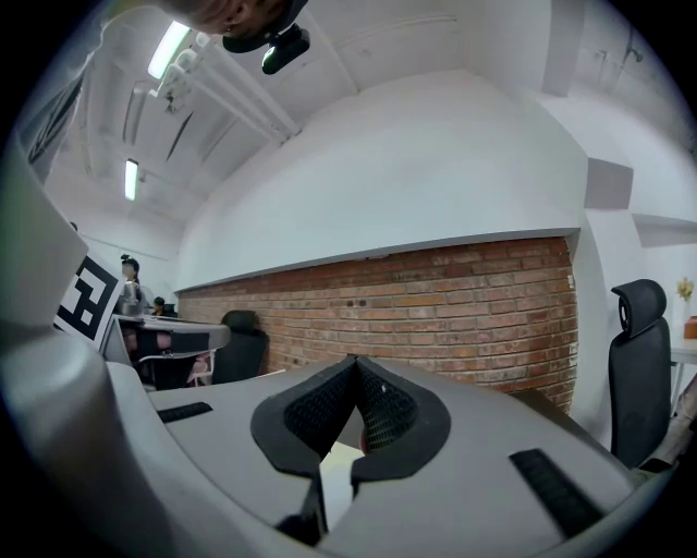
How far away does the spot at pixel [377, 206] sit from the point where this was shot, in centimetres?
70.4

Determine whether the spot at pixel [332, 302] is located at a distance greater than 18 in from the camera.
yep

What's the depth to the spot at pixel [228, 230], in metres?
1.365

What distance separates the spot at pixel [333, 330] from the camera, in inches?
33.3

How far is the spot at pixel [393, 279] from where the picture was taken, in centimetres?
76.5

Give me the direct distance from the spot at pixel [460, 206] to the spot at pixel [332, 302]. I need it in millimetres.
751

